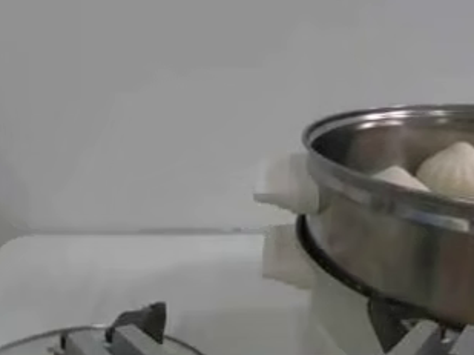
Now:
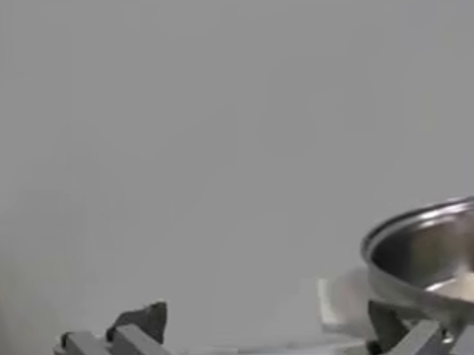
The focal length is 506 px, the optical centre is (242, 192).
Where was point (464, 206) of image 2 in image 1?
[406, 113]
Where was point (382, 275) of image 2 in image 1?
[313, 155]
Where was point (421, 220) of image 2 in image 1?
[366, 120]
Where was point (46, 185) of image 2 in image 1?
[11, 41]
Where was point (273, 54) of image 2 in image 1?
out of view
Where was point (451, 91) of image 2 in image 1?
[424, 2]
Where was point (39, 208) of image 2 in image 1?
[2, 64]
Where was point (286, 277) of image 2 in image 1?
[238, 163]
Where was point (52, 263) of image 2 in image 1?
[13, 122]
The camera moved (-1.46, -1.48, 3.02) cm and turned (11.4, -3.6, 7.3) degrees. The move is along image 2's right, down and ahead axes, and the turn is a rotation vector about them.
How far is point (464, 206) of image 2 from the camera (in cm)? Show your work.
In image 1: (406, 113)
Lens distortion: small
Corrected for the turn = (406, 113) rotated by (-11.4, 3.6, -7.3) degrees = (434, 191)
Shift in x = 434 - 464 = -30 px
Pixels from centre = 434 - 242 = 192 px
Depth = (focal length * move right - pixels from centre * move ahead) / shift = (506 * (-1.46) - 192 * 3.02) / (-30) = (-738.76 - 579.84) / (-30) = -1318.6 / (-30) = 44.0 cm
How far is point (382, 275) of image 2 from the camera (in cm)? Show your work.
In image 1: (313, 155)
Lens distortion: small
Corrected for the turn = (313, 155) rotated by (-11.4, 3.6, -7.3) degrees = (347, 245)
Shift in x = 347 - 382 = -35 px
Pixels from centre = 347 - 242 = 105 px
Depth = (focal length * move right - pixels from centre * move ahead) / shift = (506 * (-1.46) - 105 * 3.02) / (-35) = (-738.76 - 317.1) / (-35) = -1055.86 / (-35) = 30.2 cm
